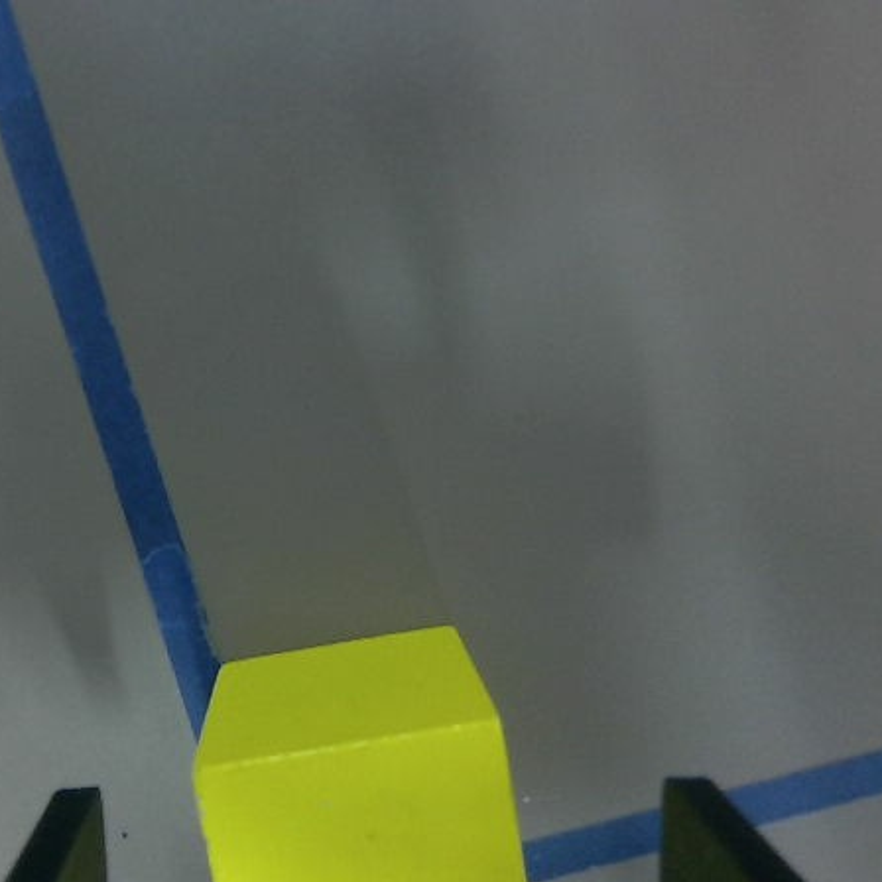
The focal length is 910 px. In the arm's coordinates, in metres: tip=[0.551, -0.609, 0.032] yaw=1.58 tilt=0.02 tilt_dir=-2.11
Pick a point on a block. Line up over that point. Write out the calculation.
Block: at (355, 798)
Where the gripper would land: (377, 803)
Gap right in the image ≈ -0.004 m
Gap up in the image ≈ 0.008 m
Image right, in the arm's axes = (cos(yaw), sin(yaw)) = (cos(1.58), sin(1.58)) = (-0.009, 1.000)
Image up, in the arm's axes = (-sin(yaw), cos(yaw)) = (-1.000, -0.009)
Move = gap right · image right + gap up · image up = -0.004 · (-0.009, 1.000) + 0.008 · (-1.000, -0.009) = (-0.008, -0.004) m
Target = tip + move = (0.551, -0.609) + (-0.008, -0.004) = (0.543, -0.613) m
Distance to move = √((-0.008)² + (-0.004)²) = 0.009 m
Lined up to begin with (within 0.02 m)? 0.009 < 0.02, so yes
